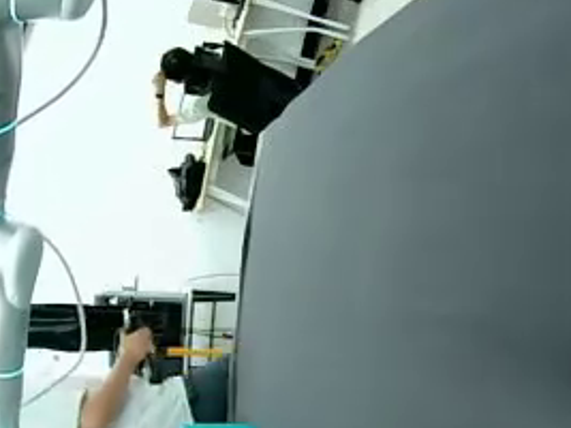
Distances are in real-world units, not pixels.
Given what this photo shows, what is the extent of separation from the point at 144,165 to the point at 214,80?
3.827 ft

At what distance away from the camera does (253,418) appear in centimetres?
86.6

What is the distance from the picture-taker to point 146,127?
10.742 ft

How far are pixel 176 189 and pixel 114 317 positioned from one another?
3.299 ft

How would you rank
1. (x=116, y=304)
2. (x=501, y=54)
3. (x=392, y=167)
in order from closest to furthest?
1. (x=501, y=54)
2. (x=392, y=167)
3. (x=116, y=304)

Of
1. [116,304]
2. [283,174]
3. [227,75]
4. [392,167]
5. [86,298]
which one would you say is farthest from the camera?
[86,298]

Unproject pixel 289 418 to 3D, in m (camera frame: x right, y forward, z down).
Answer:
(-0.001, 0.660, 0.317)

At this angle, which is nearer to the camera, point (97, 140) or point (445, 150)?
point (445, 150)

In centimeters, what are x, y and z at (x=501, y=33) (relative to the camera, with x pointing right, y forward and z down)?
(17.2, 34.1, -16.8)

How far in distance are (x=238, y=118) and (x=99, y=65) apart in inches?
63.17

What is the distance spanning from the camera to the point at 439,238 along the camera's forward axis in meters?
0.372

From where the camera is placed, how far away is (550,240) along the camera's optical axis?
0.253m

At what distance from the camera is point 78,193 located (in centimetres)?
311.7

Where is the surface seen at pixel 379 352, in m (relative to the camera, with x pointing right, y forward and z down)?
(0.093, 0.430, 0.138)

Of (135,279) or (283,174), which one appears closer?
(283,174)

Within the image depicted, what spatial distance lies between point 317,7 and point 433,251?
3785 mm

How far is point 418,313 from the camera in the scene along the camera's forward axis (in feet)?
1.244

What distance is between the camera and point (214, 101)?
7.774 ft

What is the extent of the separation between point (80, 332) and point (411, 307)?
2.212 m

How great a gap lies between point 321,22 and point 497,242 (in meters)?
3.059

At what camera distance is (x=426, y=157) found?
0.417 meters

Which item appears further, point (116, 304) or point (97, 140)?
point (97, 140)

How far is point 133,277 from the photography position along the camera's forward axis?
3148mm
